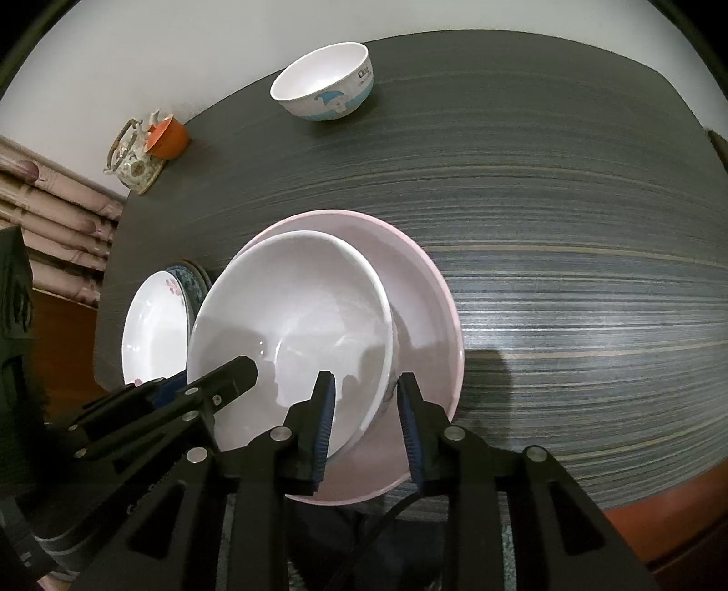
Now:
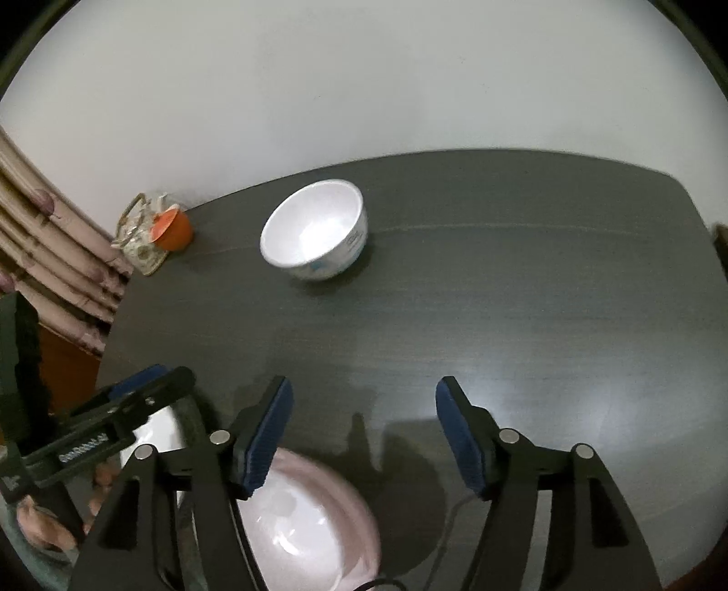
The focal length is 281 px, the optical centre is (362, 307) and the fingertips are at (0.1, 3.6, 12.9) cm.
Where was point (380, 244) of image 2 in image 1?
[386, 90]
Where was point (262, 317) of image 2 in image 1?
[271, 168]
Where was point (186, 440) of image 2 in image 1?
[193, 314]
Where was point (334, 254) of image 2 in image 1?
[345, 84]
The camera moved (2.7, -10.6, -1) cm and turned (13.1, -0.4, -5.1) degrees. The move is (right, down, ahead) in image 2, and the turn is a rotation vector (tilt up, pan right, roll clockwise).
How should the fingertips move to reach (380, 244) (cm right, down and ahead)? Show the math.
Match in image 1: (386, 90)
Lens distortion: too large to triangulate
Estimated depth ≈ 29.9 cm
Right of the camera = (x − centre x) × depth / focal length = (380 − 362) × 29.9 / 281 = 1.9 cm
Down from the camera = (y − centre y) × depth / focal length = (244 − 307) × 29.9 / 281 = -6.7 cm
From the fingertips = (right, down, depth) − fingertips = (1.9, -6.7, 29.9) − (0.1, 3.6, 12.9) = (1.8, -10.3, 17.0) cm
Is that point where the fingertips would close? no
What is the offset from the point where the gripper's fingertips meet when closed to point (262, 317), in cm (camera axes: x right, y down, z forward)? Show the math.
Match in image 1: (271, 168)
Lens distortion: too large to triangulate
Estimated depth ≈ 30.8 cm
Right of the camera ≈ -11.5 cm
Down from the camera ≈ 1.2 cm
From the fingertips = (right, down, depth) − fingertips = (-11.5, 1.2, 30.8) − (0.1, 3.6, 12.9) = (-11.6, -2.4, 17.9) cm
Is that point where the fingertips would close? no
